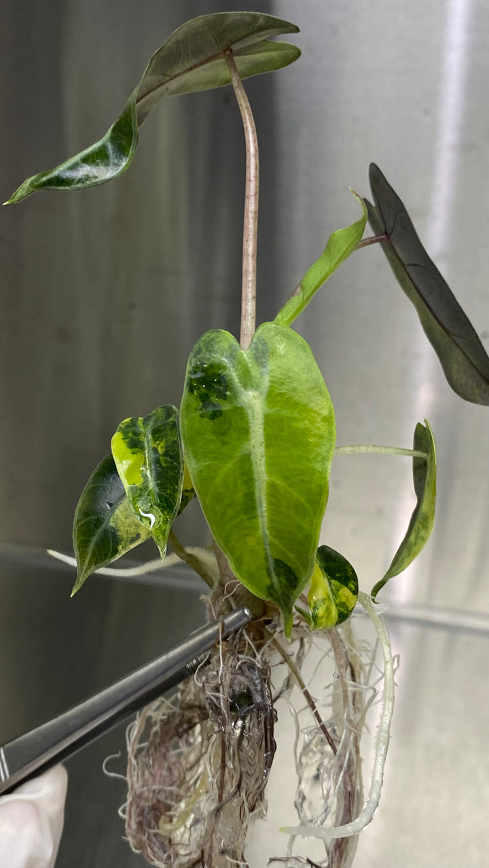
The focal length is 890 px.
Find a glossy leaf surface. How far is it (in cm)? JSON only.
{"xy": [261, 456], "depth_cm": 16.8}
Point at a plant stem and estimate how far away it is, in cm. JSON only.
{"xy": [248, 211], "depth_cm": 21.8}
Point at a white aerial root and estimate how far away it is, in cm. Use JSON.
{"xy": [379, 744], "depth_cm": 20.5}
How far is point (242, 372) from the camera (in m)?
0.167
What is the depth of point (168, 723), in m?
0.243
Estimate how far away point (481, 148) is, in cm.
29.6
